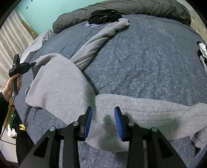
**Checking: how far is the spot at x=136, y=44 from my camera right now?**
272 millimeters.

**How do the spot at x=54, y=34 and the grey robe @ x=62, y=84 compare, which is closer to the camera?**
The grey robe @ x=62, y=84.

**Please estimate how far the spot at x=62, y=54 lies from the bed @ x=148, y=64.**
459 millimeters.

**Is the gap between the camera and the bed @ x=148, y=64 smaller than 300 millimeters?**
Yes.

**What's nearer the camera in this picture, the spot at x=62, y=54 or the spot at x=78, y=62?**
The spot at x=78, y=62.

